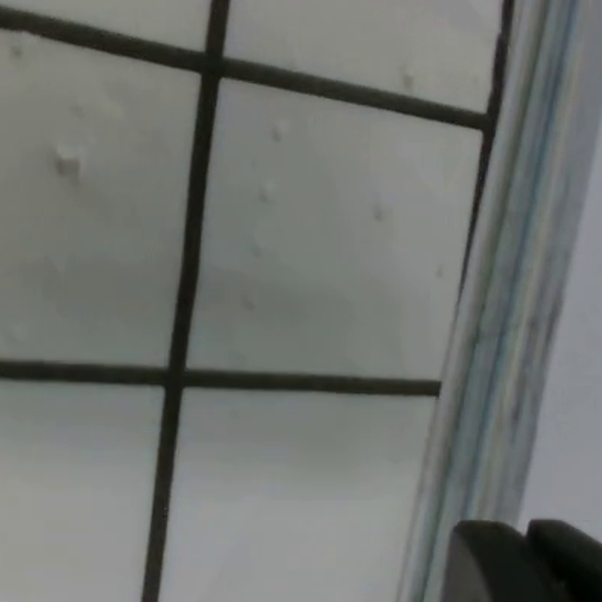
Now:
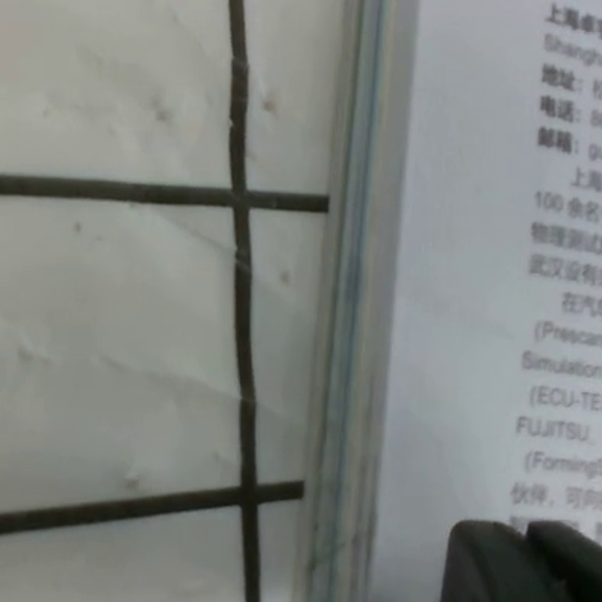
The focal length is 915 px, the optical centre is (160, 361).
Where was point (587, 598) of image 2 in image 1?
on the gripper
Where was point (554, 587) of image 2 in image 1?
on the gripper
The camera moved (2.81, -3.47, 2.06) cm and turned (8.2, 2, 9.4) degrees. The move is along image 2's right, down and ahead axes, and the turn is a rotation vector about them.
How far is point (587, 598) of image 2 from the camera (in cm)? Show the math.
In image 1: it moves with the camera, so can't triangulate
Depth ≈ 9.3 cm
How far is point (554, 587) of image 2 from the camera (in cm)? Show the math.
In image 1: it moves with the camera, so can't triangulate
Depth ≈ 9.3 cm
